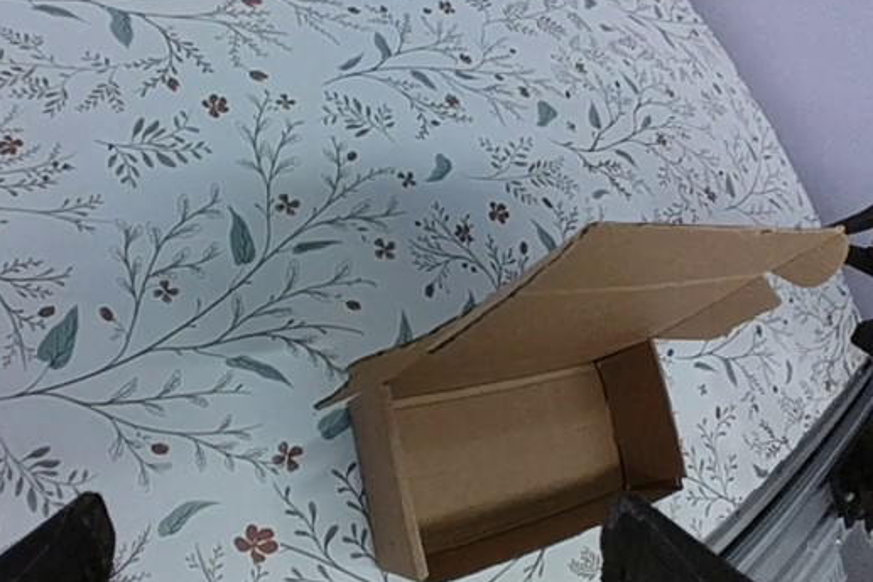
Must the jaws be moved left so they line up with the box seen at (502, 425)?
No.

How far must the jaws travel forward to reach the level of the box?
The box is 17.7 centimeters ahead.

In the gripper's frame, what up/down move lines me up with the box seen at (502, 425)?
Move 14.2 centimeters down.

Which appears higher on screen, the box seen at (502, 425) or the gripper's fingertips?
In the image, the box seen at (502, 425) appears higher than the gripper's fingertips.

